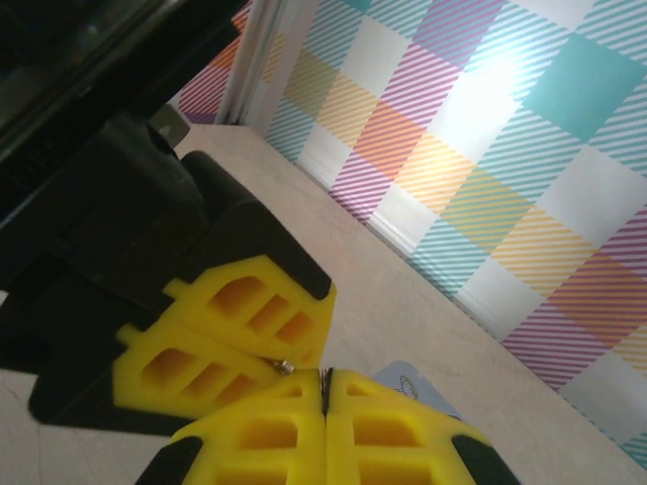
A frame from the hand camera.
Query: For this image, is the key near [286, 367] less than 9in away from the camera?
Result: yes
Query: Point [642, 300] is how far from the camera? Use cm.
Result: 44.8cm or so.
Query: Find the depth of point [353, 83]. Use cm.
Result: Its depth is about 61.4cm.
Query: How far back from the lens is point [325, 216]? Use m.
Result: Approximately 0.590m.
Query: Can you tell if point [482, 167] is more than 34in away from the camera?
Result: no
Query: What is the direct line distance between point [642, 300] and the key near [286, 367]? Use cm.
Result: The distance is about 51.6cm.
